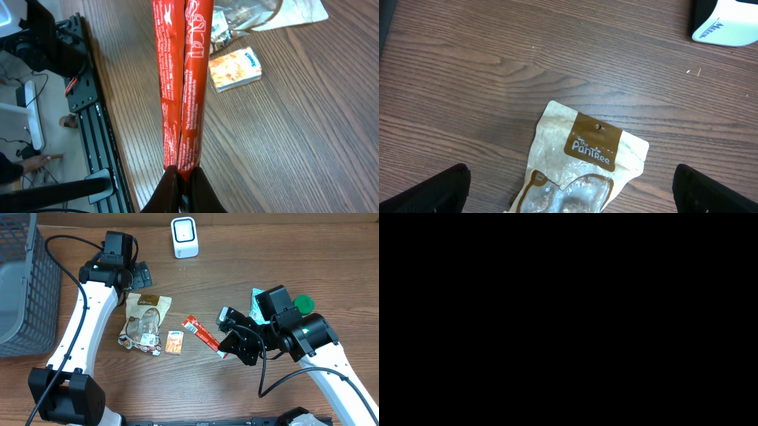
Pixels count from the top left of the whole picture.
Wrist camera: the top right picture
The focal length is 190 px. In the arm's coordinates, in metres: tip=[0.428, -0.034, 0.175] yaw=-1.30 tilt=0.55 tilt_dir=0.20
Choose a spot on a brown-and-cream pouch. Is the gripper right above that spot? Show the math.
Brown-and-cream pouch: at (582, 160)
Spot straight below the gripper: (563, 143)
Gap right in the picture: about 0.026 m
Gap up in the picture: about -0.020 m
Picture right, in the arm's axes = (cos(yaw), sin(yaw)) = (cos(-1.30), sin(-1.30)) = (0.267, -0.964)
Picture up, in the arm's axes = (-sin(yaw), cos(yaw)) = (0.964, 0.267)
Move = gap right * picture right + gap up * picture up = 0.026 * (0.267, -0.964) + (-0.020) * (0.964, 0.267) = (-0.012, -0.030) m
Goal = tip + move = (0.428, -0.034) + (-0.012, -0.030) = (0.416, -0.064) m
Distance to move = sqrt((-0.012)^2 + (-0.030)^2) = 0.032 m
Lined up (within 0.02 m)? 0.032 >= 0.02, so no
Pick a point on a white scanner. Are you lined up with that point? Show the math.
White scanner: at (728, 23)
Spot straight below the gripper: (563, 143)
Gap right in the picture: about 0.212 m
Gap up in the picture: about 0.157 m
Picture right, in the arm's axes = (cos(yaw), sin(yaw)) = (cos(-1.30), sin(-1.30)) = (0.267, -0.964)
Picture up, in the arm's axes = (-sin(yaw), cos(yaw)) = (0.964, 0.267)
Move = gap right * picture right + gap up * picture up = 0.212 * (0.267, -0.964) + 0.157 * (0.964, 0.267) = (0.208, -0.162) m
Goal = tip + move = (0.428, -0.034) + (0.208, -0.162) = (0.636, -0.196) m
Distance to move = sqrt(0.208^2 + (-0.162)^2) = 0.264 m
Lined up (within 0.02 m)? 0.264 >= 0.02, so no
